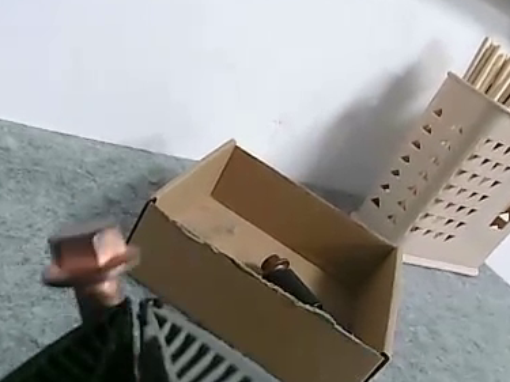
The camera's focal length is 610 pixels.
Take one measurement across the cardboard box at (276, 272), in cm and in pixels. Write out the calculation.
Physical size ≈ 14.9 cm
Opposite edges: (157, 193), (391, 349)
Apparent size = √((391 − 157)² + (349 − 193)²) = 281 px
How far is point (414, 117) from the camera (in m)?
0.603
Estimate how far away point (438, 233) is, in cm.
54.5
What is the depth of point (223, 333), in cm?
34.4
